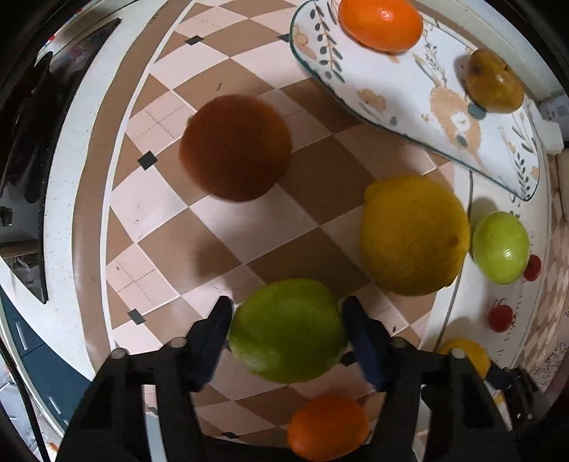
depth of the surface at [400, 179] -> That's 9.5 centimetres.
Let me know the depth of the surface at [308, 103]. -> Roughly 12.4 centimetres.
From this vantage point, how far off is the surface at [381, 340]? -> I'd estimate 7.7 centimetres.
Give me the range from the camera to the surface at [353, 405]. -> Looks like 12.3 centimetres.
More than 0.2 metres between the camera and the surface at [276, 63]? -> No.
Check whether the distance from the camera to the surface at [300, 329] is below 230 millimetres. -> Yes.
